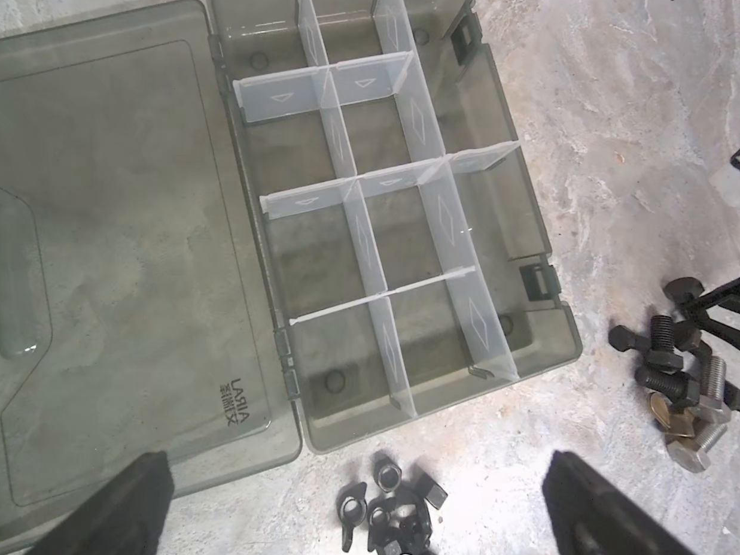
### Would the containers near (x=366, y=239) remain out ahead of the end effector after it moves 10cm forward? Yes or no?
yes

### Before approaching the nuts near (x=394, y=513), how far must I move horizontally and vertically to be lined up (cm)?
right: 2.8cm and down: 20.1cm

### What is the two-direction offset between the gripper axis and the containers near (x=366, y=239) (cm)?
right: 0.8cm and down: 3.6cm

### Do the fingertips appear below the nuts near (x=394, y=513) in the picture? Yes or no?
no

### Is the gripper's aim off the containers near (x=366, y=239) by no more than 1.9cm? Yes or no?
no

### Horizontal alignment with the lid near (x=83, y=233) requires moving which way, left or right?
left

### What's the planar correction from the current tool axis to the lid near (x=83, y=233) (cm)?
left: 18.6cm and down: 3.2cm

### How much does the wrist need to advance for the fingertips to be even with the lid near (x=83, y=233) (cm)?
approx. 18.9cm

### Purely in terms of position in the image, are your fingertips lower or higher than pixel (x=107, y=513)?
higher

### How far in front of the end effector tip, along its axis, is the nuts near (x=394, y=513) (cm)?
approx. 11.0cm

